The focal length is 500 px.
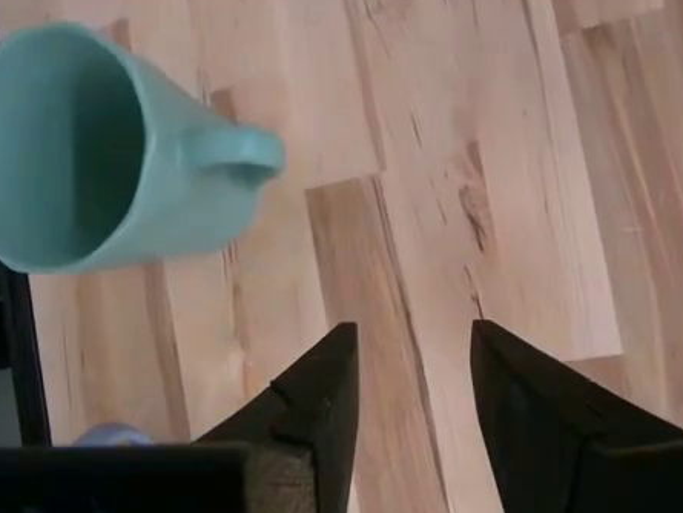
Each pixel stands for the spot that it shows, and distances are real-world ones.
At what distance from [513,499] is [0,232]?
19.9 centimetres

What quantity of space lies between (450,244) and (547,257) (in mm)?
44

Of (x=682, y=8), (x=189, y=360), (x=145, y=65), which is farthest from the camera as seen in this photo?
(x=189, y=360)

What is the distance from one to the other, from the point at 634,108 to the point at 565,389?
186 mm

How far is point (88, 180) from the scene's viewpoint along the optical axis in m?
0.240

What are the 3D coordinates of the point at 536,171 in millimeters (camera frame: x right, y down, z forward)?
(88, -39, 220)

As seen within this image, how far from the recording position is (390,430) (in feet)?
0.786

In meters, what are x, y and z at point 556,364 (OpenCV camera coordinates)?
(0.035, 0.018, 0.079)

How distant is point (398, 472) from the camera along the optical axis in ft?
0.781

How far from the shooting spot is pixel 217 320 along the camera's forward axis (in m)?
0.269

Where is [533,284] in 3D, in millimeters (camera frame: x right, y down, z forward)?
(87, 13, 220)

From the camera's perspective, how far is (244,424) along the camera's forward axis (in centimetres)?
6.3

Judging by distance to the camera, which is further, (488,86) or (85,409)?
(85,409)

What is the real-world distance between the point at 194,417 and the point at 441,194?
176 mm

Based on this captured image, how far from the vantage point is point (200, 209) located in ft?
0.673

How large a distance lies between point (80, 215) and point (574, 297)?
226 millimetres

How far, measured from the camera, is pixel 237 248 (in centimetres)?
26.5

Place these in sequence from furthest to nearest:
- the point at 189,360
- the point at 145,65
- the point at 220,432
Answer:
the point at 189,360, the point at 145,65, the point at 220,432

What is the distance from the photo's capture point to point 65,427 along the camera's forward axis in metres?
0.297

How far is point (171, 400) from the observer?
27.6 cm

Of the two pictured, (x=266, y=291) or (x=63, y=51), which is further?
(x=266, y=291)

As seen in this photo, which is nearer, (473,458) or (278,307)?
(473,458)

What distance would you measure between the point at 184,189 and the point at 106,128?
0.083 m
